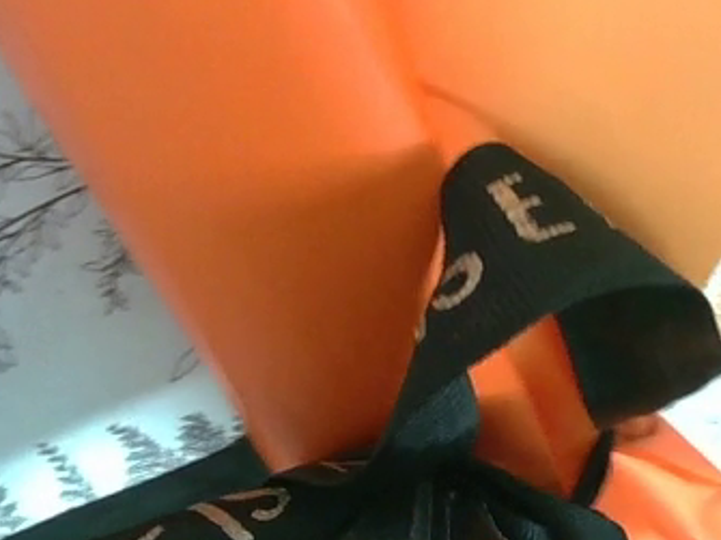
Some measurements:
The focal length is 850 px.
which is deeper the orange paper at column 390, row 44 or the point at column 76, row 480 point at column 76, row 480
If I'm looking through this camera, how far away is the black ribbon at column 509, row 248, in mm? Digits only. 98
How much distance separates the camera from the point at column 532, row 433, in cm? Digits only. 13.5
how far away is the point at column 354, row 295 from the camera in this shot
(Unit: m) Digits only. 0.123
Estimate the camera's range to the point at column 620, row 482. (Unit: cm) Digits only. 17.1
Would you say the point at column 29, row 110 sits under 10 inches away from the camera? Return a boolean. True
